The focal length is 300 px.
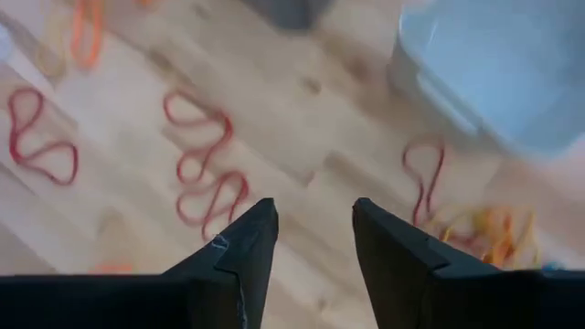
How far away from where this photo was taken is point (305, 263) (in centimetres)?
27.3

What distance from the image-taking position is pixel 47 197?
12.27 inches

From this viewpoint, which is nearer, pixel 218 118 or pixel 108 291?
pixel 108 291

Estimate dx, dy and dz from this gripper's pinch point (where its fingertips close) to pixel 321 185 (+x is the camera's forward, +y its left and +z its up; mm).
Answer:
(168, -17, -4)

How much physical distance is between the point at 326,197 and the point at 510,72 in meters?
0.20

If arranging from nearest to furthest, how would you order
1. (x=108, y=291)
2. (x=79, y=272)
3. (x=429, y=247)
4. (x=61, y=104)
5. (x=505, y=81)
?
1. (x=108, y=291)
2. (x=429, y=247)
3. (x=505, y=81)
4. (x=79, y=272)
5. (x=61, y=104)

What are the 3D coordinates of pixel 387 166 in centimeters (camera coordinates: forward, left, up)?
(27.2, -8.7, -0.4)

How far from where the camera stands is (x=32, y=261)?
0.31 meters

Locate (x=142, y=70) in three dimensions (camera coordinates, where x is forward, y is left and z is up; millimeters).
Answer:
(312, 157, 96)

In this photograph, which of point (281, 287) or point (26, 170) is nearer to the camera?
point (281, 287)

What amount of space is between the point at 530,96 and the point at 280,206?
0.24m

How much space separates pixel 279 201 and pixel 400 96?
150 mm

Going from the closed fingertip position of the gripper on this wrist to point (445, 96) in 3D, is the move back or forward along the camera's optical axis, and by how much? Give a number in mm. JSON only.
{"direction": "forward", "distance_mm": 97}

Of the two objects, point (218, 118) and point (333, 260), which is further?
point (218, 118)

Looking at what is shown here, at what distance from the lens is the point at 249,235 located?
7.4 centimetres

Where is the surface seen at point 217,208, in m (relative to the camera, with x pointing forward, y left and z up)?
(0.288, 0.072, -0.045)

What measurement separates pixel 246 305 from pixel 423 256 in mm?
40

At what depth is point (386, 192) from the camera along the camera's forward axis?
0.27 m

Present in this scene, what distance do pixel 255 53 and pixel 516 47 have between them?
0.24m

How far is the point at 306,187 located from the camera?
0.916ft

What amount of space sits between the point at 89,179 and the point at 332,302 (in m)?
0.27

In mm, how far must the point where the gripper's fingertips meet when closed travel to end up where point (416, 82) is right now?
166

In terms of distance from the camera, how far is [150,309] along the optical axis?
0.03 meters

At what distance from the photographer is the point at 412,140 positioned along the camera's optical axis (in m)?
0.27

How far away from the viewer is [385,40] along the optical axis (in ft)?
0.93

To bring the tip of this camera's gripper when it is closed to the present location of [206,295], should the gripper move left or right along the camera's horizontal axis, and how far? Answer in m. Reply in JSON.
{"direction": "left", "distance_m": 0.022}

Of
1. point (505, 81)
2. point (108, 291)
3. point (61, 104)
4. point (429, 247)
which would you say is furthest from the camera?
point (61, 104)
